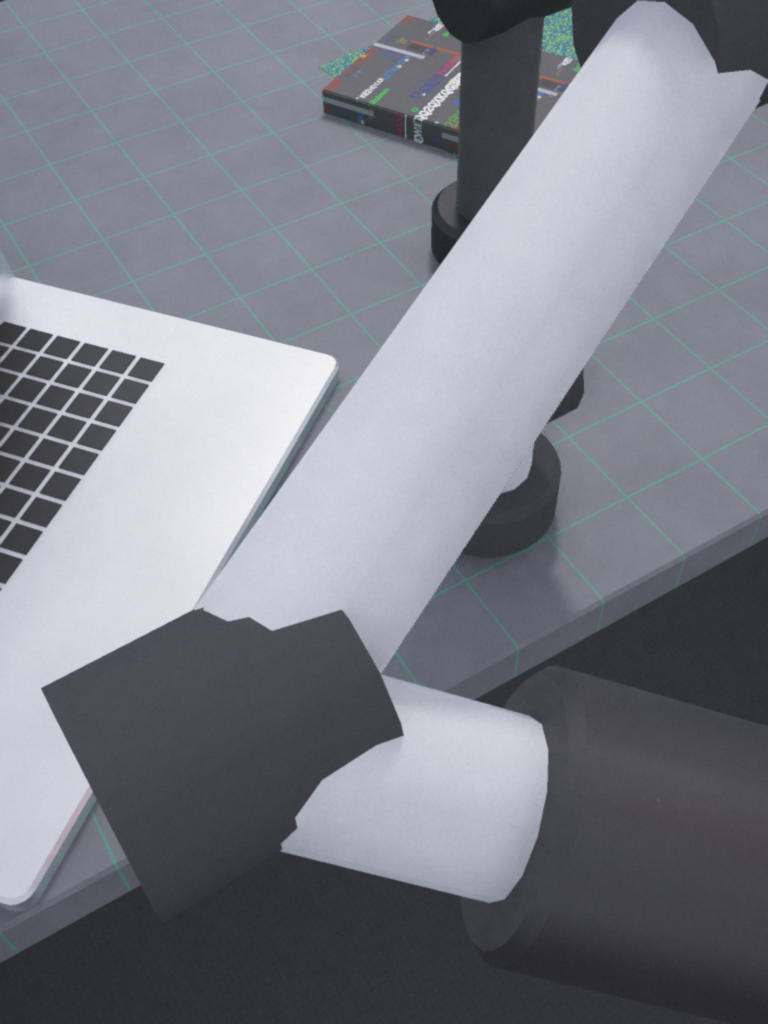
nearest pick (point (423, 12), point (192, 669)) - point (192, 669)
point (1, 858) depth estimate - 45.7 centimeters
depth difference (point (268, 864) farther than point (110, 615)) - 81.6 centimeters
